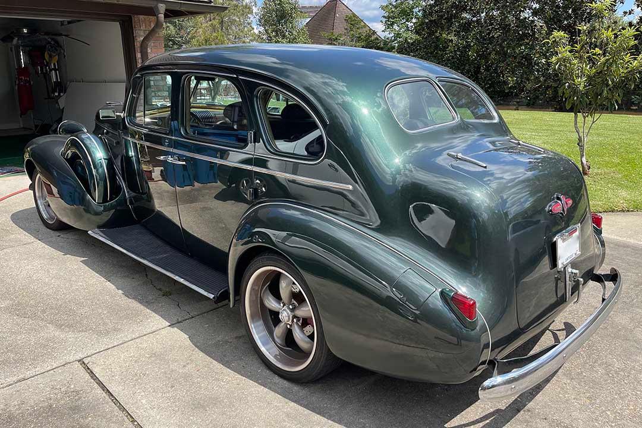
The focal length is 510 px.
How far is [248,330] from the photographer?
322 cm

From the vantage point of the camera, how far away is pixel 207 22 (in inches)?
1620

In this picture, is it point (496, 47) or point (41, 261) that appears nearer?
point (41, 261)

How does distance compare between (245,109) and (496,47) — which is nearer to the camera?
(245,109)

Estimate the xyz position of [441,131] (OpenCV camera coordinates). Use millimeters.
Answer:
(753, -516, 3184)

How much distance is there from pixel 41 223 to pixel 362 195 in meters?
4.70

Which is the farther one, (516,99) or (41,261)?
(516,99)

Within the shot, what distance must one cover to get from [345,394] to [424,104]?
1836 millimetres

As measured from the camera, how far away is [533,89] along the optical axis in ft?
73.8

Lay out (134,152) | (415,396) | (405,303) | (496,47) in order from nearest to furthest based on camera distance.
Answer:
1. (405,303)
2. (415,396)
3. (134,152)
4. (496,47)

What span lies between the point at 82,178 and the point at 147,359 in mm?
2243

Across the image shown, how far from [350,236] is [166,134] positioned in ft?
6.67

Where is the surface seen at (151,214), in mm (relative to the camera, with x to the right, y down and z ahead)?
(-1466, 8, 4418)

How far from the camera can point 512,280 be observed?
2539mm

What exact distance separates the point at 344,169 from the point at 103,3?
7840 millimetres

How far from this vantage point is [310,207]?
9.54 ft

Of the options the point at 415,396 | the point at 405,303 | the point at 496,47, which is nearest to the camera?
the point at 405,303

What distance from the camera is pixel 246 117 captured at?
11.0 ft

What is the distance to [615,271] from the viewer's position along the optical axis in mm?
3381

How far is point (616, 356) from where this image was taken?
3.27m

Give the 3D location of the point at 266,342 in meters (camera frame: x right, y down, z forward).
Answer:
(-0.34, 0.80, 3.18)

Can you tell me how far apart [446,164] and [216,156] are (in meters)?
1.58

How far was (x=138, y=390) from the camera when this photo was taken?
293 cm
